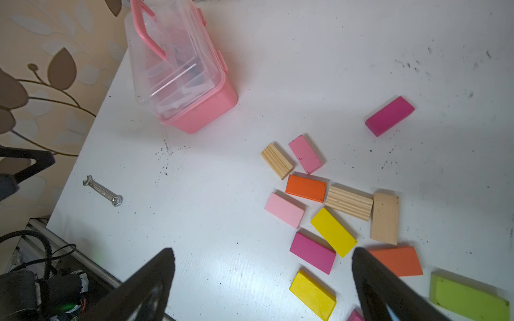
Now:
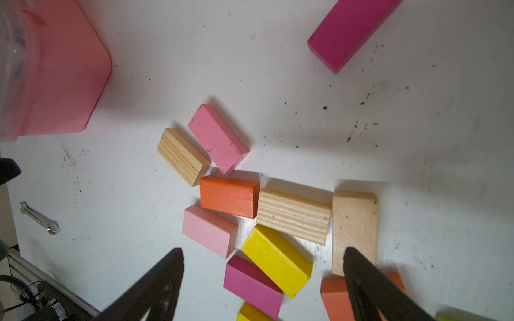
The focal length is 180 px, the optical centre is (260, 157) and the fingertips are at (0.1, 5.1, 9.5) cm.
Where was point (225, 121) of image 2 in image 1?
[310, 147]
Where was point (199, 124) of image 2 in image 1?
[297, 144]
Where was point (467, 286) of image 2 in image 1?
[446, 254]
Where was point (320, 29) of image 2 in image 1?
[372, 117]
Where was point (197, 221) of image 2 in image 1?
[280, 201]
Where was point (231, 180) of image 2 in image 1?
[310, 178]
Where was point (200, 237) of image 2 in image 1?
[279, 212]
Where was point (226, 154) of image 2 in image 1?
[311, 163]
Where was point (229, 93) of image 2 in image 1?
[315, 133]
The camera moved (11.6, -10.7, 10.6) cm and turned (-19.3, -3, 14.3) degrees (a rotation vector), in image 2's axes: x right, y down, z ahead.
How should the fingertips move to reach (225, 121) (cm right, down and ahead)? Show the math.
Match in image 1: (310, 147)
Lens distortion: small
With the camera's turn undone = (310, 147) rotated by (19.3, 3, -14.3) degrees = (313, 67)
Shift in x = 313 - 225 = 88 px
Pixels from centre = 313 - 260 = 53 px
Depth = (focal length * move right - pixels from centre * move ahead) / shift = (180 * 11.6 - 53 * 10.6) / 88 = (2088 - 561.8) / 88 = 1526.2 / 88 = 17.3 cm
Right of the camera ≈ -3.4 cm
Down from the camera ≈ -3.2 cm
Offset = (right, down, depth) - fingertips = (-3.4, -3.2, 17.3) - (0.1, 5.1, 9.5) = (-3.5, -8.3, 7.8) cm
If I closed now, would that point be between the fingertips? no
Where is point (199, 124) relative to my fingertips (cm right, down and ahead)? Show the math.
Match in image 1: (297, 144)
Lens distortion: small
With the camera's turn undone = (297, 144) rotated by (19.3, 3, -14.3) degrees = (298, 68)
Shift in x = 298 - 199 = 99 px
Pixels from centre = 298 - 260 = 38 px
Depth = (focal length * move right - pixels from centre * move ahead) / shift = (180 * 11.6 - 38 * 10.6) / 99 = (2088 - 402.8) / 99 = 1685.2 / 99 = 17.0 cm
Right of the camera ≈ -5.9 cm
Down from the camera ≈ -2.9 cm
Offset = (right, down, depth) - fingertips = (-5.9, -2.9, 17.0) - (0.1, 5.1, 9.5) = (-6.0, -8.0, 7.5) cm
If I closed now, would that point be between the fingertips? no
